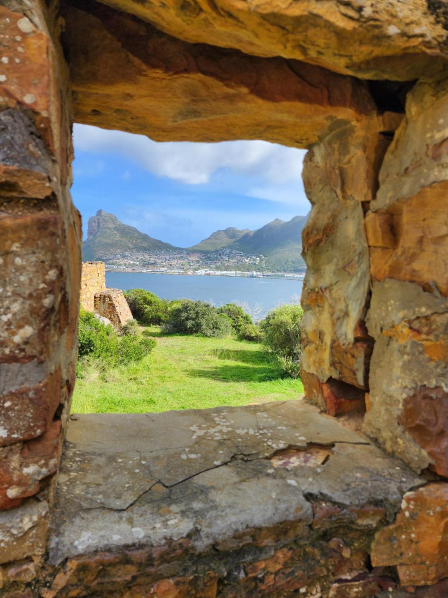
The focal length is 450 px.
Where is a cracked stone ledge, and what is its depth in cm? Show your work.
Position in the image: (213, 475)
Opposite edges: (58, 490), (419, 478)
Span in the image = √((419 - 58)² + (490 - 478)²) = 361 px
True span ≈ 72.0 cm
Distance = focal length · true span / span in the image = 450 · 72.0 / 361 = 89.8 cm
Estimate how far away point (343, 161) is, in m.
0.981
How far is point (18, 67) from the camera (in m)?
0.826
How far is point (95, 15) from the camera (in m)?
0.894
